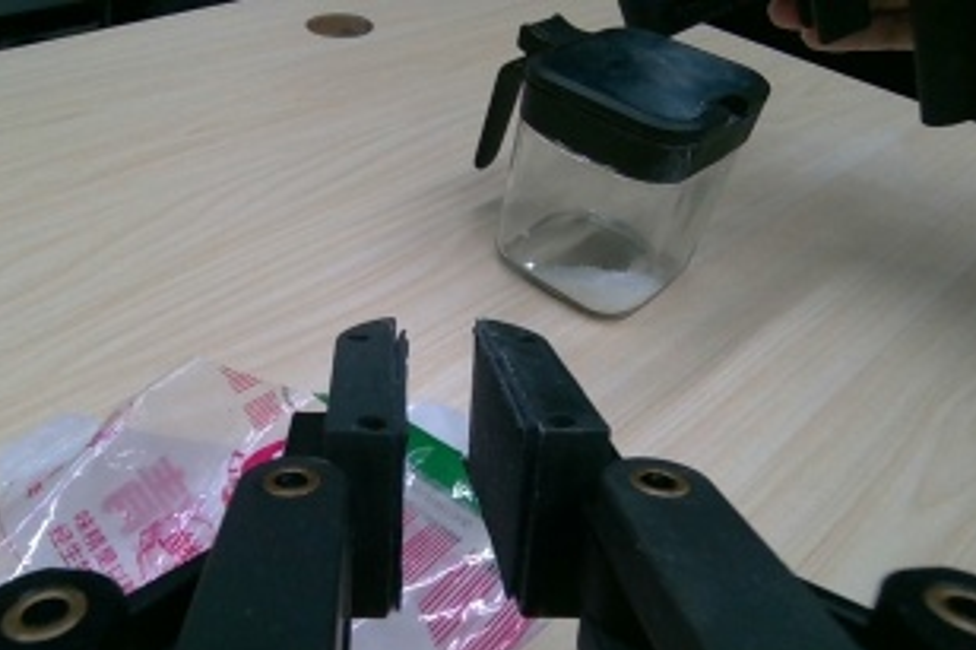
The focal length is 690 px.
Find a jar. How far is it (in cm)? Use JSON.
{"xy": [613, 175], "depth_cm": 24.9}
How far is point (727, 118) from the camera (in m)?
0.24
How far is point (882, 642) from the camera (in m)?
0.06
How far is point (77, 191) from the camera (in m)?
0.34
